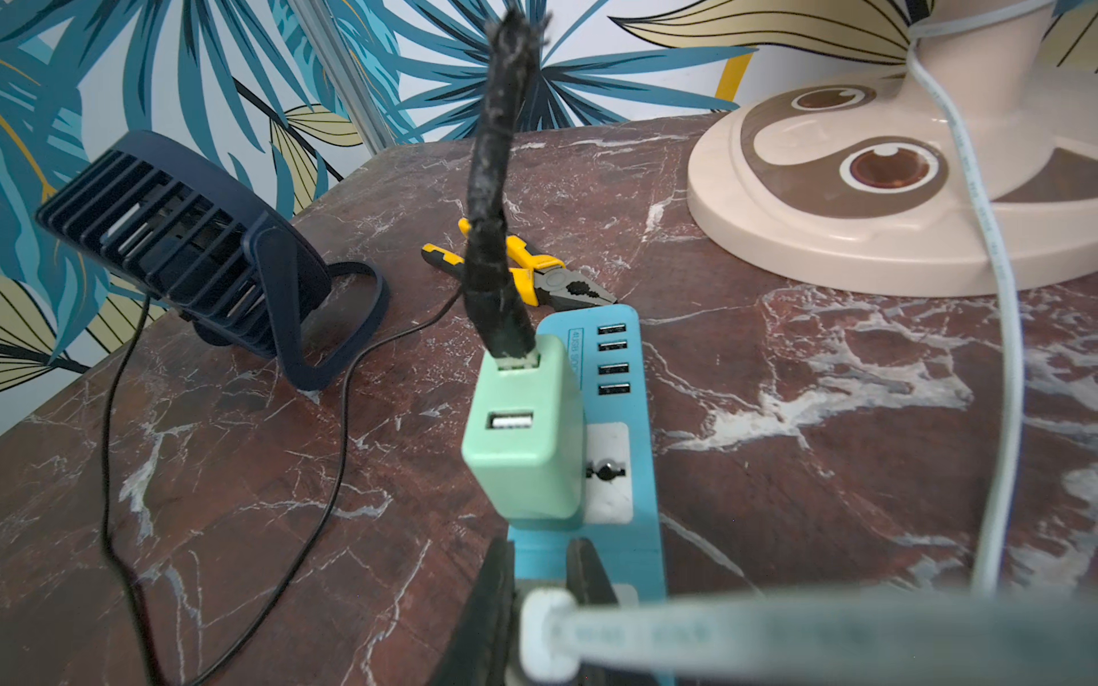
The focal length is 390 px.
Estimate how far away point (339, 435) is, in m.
0.222
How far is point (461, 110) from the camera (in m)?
0.531
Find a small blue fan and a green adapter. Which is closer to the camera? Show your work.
Small blue fan: pixel (178, 238), depth ≈ 20.3 cm
Green adapter: pixel (522, 439), depth ≈ 9.7 cm
Comparison: 9.7 < 20.3
Closer: green adapter
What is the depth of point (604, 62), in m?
0.407
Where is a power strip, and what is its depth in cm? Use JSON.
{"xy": [619, 409], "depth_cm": 14.8}
